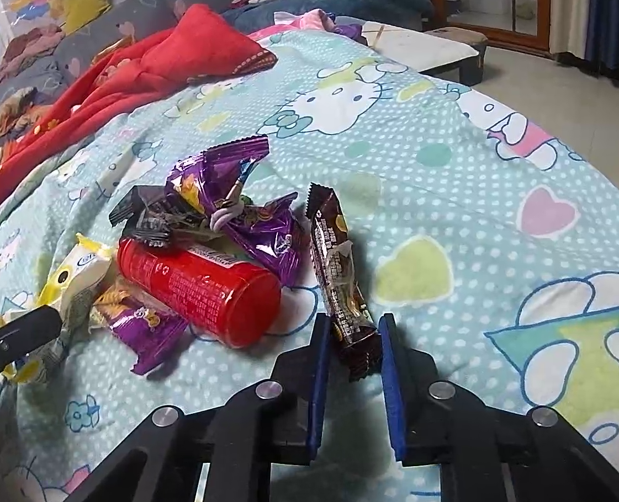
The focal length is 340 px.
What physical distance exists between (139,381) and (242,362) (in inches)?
2.12

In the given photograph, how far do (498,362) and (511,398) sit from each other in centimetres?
1.3

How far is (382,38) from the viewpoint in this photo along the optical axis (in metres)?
0.767

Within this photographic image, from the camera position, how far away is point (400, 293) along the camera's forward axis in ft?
0.416

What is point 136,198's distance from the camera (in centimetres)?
15.2

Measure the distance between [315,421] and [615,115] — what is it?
1.729 metres

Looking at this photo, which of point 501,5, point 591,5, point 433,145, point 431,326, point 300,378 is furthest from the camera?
point 501,5

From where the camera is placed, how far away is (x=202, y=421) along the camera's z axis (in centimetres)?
7.2

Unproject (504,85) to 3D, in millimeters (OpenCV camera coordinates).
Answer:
(891, -783, 1258)

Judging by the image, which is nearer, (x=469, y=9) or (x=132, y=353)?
(x=132, y=353)

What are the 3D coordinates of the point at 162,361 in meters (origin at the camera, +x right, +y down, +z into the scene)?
(-0.066, 0.049, 0.135)

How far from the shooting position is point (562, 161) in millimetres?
141

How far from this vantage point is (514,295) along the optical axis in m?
0.107

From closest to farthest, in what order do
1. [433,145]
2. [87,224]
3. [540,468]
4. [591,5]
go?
[540,468], [433,145], [87,224], [591,5]

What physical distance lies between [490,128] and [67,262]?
0.906 feet

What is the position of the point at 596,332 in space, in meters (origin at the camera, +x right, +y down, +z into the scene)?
(0.098, 0.030, 0.084)

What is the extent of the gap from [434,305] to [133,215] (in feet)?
0.463

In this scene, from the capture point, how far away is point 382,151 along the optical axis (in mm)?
192

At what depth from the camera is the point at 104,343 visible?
0.501 ft

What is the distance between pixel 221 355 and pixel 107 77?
616 mm

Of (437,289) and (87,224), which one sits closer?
(437,289)

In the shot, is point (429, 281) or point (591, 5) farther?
point (591, 5)

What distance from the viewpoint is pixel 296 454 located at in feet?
0.213
